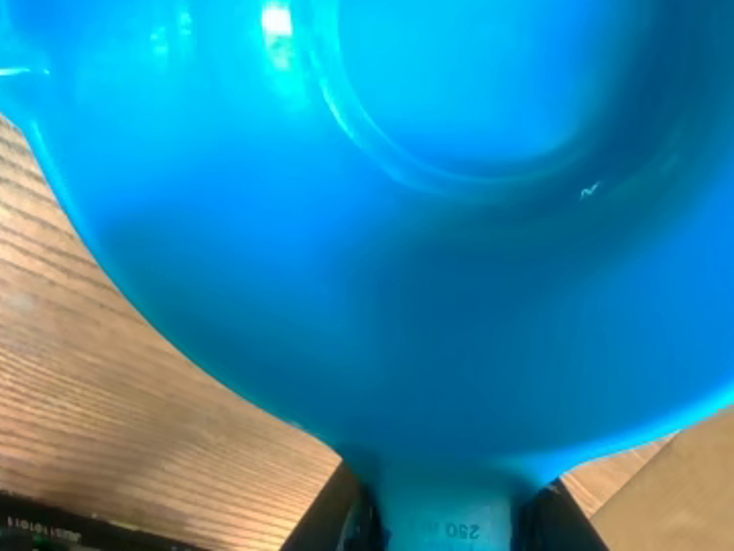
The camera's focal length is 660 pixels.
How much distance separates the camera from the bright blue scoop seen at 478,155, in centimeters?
It's 10.7cm away.
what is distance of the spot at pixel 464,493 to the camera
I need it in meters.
0.075m from the camera.
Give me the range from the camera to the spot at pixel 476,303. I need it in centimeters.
Roughly 9.6cm.
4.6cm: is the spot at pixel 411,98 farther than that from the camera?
Yes
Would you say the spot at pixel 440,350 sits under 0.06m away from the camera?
No
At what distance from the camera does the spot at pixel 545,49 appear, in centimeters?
Somewhere near 9.7cm.
